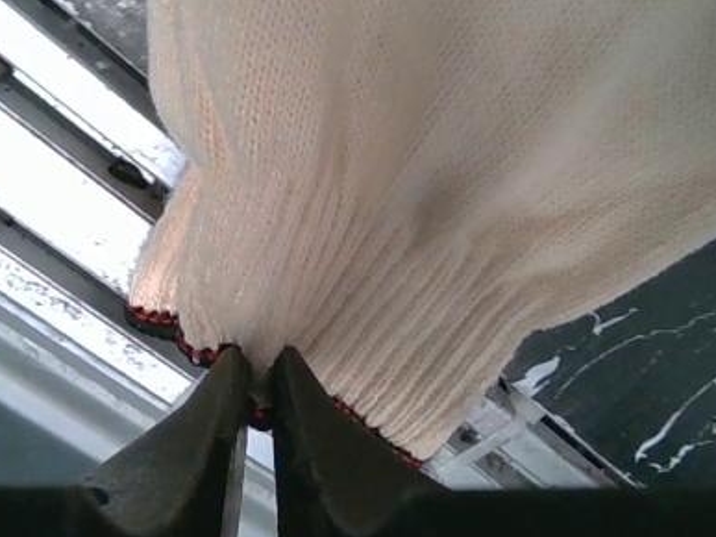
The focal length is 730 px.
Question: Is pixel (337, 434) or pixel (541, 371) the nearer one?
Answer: pixel (337, 434)

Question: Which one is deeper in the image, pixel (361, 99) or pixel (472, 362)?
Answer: pixel (472, 362)

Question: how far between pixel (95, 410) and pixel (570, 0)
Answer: approx. 15 cm

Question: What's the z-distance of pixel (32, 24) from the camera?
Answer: approx. 13 cm

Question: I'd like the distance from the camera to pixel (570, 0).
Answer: approx. 11 cm

